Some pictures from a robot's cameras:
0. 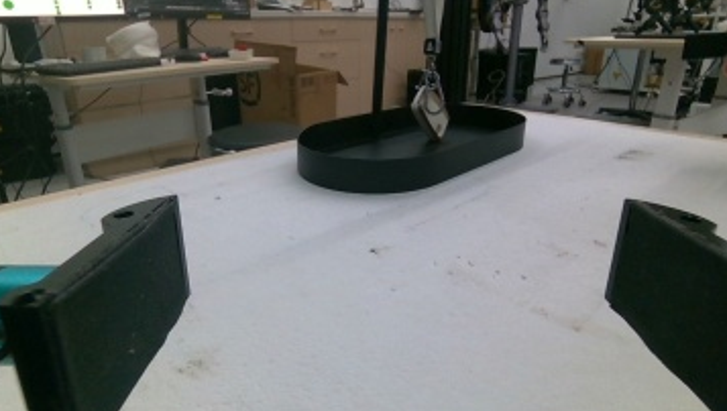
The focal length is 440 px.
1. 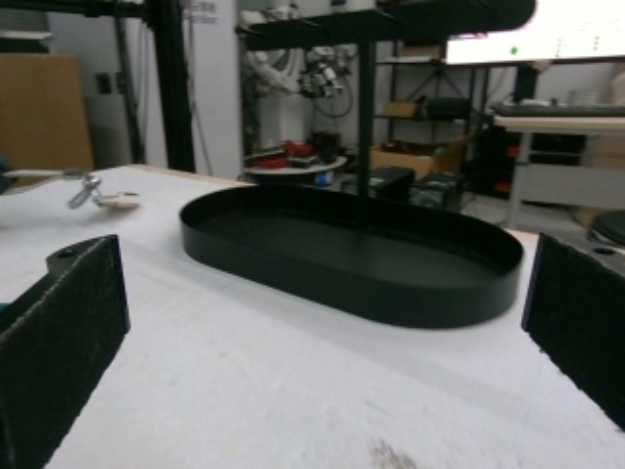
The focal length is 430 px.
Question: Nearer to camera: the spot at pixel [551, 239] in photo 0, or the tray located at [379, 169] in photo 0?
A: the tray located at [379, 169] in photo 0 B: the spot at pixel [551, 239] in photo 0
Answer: B

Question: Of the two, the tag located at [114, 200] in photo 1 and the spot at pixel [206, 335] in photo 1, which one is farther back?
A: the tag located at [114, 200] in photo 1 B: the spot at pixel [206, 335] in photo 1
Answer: A

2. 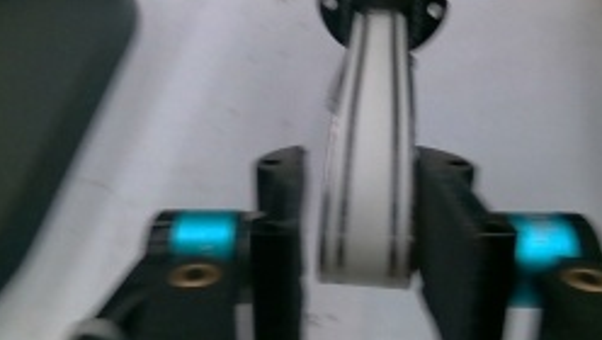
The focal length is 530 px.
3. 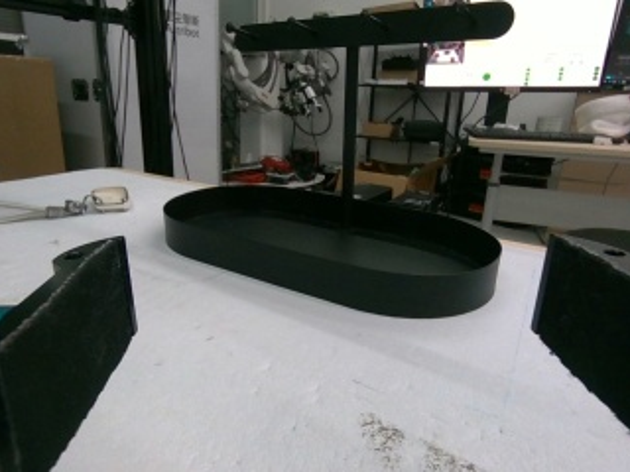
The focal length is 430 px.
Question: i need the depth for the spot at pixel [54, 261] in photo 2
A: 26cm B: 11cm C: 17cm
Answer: A

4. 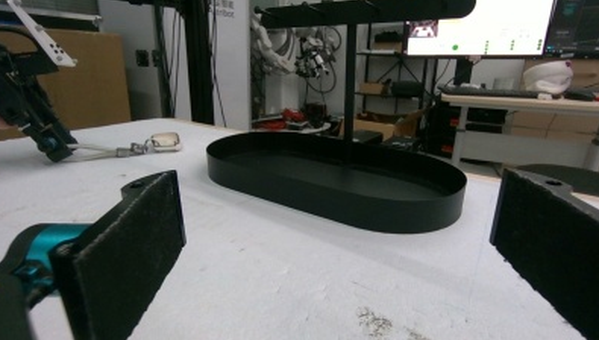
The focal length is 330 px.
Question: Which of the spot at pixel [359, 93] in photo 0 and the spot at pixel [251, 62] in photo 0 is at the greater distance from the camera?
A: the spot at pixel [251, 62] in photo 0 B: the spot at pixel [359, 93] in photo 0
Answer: B

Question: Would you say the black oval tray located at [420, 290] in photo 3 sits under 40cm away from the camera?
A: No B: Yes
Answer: B

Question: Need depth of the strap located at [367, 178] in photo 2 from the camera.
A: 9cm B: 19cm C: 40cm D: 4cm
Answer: A

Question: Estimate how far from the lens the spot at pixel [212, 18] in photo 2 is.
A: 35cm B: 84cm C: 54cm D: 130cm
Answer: A

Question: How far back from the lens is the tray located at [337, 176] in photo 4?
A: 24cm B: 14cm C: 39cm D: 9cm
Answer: C

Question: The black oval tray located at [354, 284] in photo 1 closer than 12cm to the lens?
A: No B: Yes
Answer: A

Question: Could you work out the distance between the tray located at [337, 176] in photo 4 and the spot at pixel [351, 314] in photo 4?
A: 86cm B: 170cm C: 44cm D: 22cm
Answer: D

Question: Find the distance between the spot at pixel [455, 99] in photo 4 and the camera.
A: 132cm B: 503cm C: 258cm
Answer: A

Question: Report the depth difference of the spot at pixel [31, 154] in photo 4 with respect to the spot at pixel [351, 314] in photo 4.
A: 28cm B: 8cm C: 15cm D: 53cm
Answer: A

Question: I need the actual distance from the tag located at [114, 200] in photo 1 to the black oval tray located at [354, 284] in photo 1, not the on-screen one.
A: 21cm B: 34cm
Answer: B

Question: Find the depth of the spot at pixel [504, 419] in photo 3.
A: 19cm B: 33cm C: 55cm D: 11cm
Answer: A

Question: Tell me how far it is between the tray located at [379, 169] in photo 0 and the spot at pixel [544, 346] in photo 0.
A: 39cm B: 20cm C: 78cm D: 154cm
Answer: B

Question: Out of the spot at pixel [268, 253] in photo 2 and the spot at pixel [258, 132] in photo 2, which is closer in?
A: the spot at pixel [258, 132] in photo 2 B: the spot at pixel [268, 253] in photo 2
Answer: B

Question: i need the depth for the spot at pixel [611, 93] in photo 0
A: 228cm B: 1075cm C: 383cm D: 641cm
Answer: C

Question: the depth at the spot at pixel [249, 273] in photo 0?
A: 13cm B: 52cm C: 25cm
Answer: C

